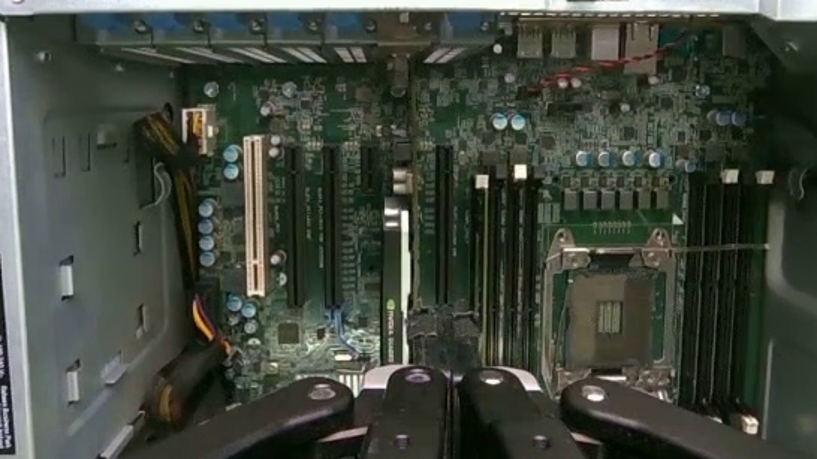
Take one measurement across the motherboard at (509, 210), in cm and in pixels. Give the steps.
Real span ≈ 31.5 cm
Opposite edges: (197, 204), (761, 216)
Apparent span = √((761 − 197)² + (216 − 204)²) = 564 px
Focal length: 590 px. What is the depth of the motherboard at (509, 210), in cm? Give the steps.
Distance from the camera = focal length × real span / apparent span = 590 × 31.5 / 564 = 33.0 cm
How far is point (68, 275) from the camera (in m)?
0.201
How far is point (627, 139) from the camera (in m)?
0.329
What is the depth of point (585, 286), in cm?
33.3
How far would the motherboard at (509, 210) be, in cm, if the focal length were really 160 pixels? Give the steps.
Distance from the camera = focal length × real span / apparent span = 160 × 31.5 / 564 = 8.9 cm
